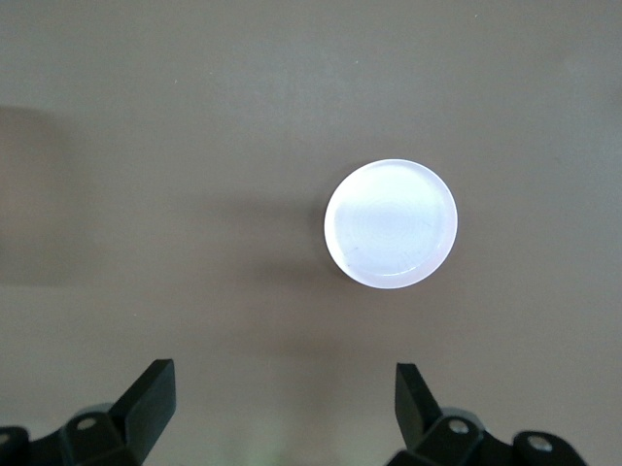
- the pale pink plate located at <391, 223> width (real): 19 cm.
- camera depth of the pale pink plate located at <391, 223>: 54 cm.
